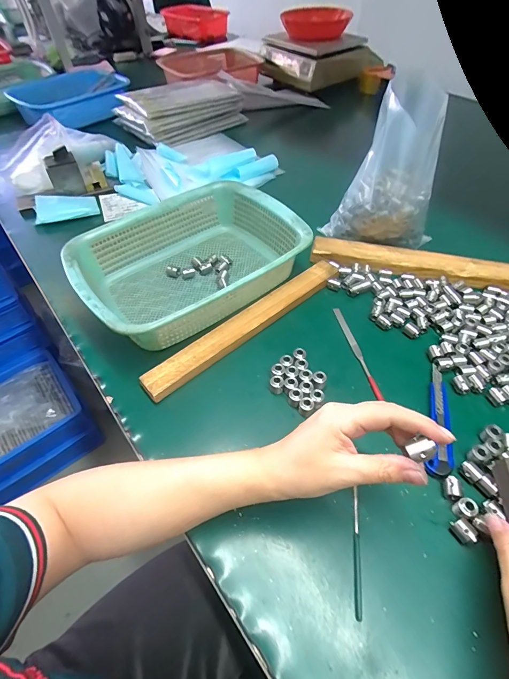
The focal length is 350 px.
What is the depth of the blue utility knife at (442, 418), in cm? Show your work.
Opposite edges: (436, 366), (436, 478)
True size across the line of sight ≈ 12.0 cm
Size in pixels = 478 − 366 = 112 px
Depth = focal length × true size ÷ size in pixels = 350 × 12.0 ÷ 112 = 37.5 cm
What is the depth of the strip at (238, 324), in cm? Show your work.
Opposite edges: (146, 392), (329, 264)
True size across the line of sight ≈ 29.2 cm
Size in pixels = √((329 − 146)² + (392 − 264)²) = 223 px
Depth = focal length × true size ÷ size in pixels = 350 × 29.2 ÷ 223 = 45.8 cm
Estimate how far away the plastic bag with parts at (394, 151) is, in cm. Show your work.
Opposite edges: (397, 72), (372, 243)
True size across the line of sight ≈ 23.7 cm
Size in pixels = √((397 − 372)² + (243 − 72)²) = 173 px
Depth = focal length × true size ÷ size in pixels = 350 × 23.7 ÷ 173 = 47.9 cm
